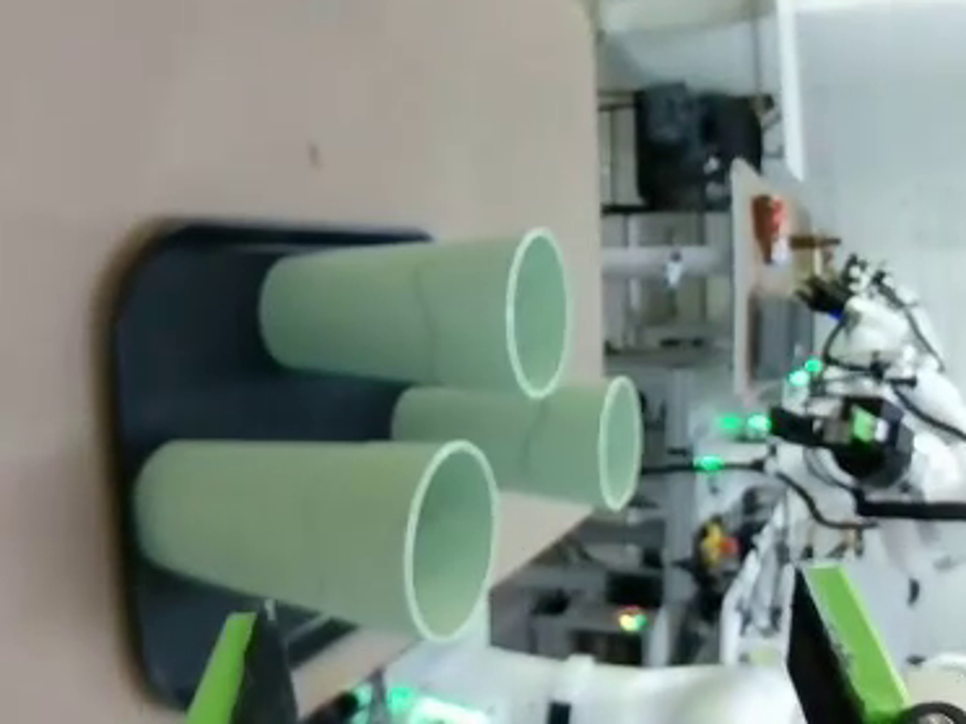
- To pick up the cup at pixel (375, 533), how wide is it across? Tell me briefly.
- From the image, the width of the cup at pixel (375, 533) is estimated at 73 millimeters.
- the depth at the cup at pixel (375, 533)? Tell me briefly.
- From the lens, the cup at pixel (375, 533) is about 365 millimeters away.
